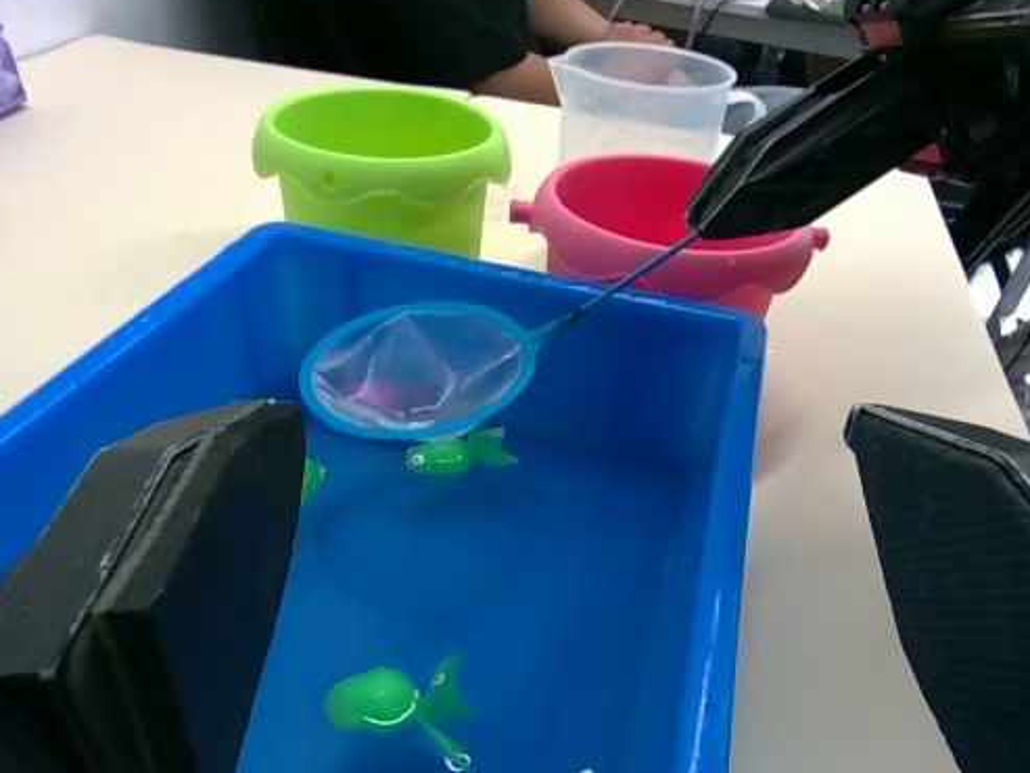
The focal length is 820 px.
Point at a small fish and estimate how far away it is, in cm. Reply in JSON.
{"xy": [439, 456], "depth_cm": 31.5}
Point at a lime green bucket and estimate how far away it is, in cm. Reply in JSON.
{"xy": [398, 174], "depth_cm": 33.8}
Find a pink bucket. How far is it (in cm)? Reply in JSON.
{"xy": [615, 195], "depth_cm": 38.1}
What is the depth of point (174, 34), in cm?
86.2
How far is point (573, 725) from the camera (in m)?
0.228
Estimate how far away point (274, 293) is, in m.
0.314
